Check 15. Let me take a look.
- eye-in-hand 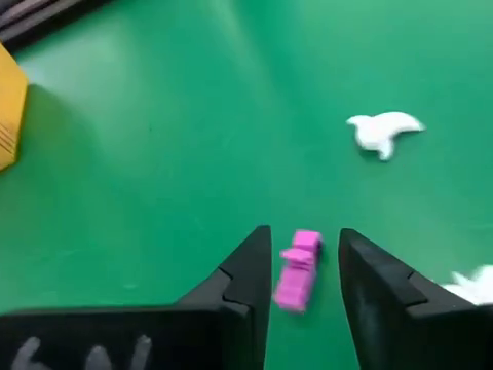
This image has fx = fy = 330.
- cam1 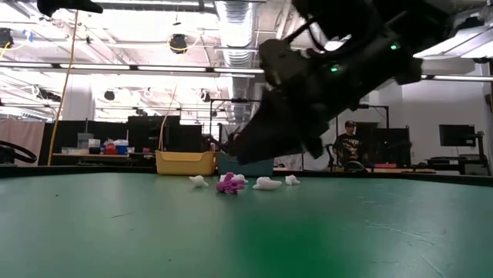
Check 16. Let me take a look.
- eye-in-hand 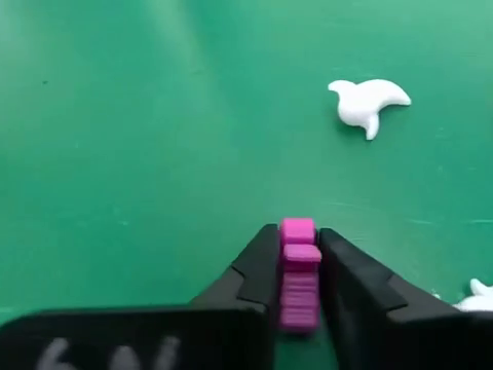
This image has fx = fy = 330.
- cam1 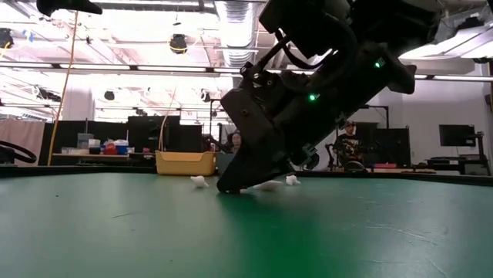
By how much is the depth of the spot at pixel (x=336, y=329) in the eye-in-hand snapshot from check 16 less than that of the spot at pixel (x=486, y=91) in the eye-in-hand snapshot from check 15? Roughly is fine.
8 cm.
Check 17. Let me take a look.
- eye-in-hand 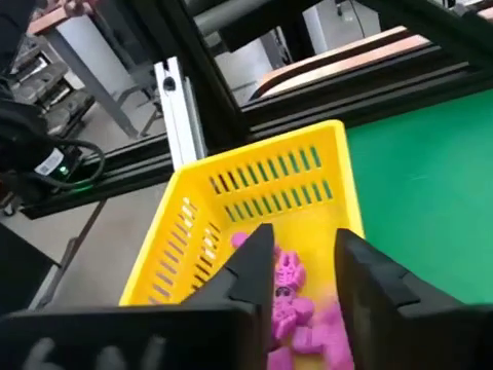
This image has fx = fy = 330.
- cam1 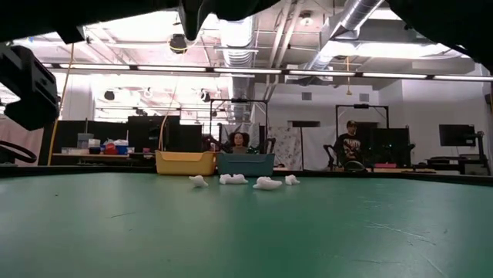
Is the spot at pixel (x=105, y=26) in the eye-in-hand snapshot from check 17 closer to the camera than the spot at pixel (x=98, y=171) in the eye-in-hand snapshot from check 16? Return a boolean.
False
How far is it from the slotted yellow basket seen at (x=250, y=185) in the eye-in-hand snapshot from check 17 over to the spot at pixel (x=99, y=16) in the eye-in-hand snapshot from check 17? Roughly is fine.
236 cm.
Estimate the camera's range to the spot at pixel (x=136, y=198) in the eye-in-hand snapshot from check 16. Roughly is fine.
12 cm.
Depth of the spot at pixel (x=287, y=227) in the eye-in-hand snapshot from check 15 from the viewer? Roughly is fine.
16 cm.
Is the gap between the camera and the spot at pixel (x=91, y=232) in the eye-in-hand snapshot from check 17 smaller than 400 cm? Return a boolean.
True
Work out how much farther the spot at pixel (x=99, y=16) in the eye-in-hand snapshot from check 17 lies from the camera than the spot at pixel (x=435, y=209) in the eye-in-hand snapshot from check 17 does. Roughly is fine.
195 cm.
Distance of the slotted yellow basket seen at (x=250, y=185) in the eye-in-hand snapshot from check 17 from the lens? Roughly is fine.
21 cm.
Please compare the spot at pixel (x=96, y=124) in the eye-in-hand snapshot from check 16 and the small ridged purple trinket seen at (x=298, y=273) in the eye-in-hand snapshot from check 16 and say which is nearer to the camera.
The small ridged purple trinket seen at (x=298, y=273) in the eye-in-hand snapshot from check 16.
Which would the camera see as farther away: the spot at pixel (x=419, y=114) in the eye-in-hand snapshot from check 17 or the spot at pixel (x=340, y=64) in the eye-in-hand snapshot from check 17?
The spot at pixel (x=340, y=64) in the eye-in-hand snapshot from check 17.
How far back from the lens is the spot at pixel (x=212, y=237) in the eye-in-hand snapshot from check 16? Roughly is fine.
11 cm.
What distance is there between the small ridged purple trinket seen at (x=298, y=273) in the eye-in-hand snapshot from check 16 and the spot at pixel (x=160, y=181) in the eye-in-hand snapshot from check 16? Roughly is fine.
6 cm.
